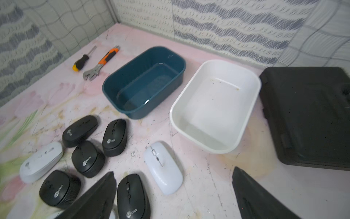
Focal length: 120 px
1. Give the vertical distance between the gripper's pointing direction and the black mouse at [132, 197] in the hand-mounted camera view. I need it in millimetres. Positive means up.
-180
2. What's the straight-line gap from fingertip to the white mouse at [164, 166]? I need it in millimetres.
196
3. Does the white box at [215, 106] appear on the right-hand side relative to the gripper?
yes
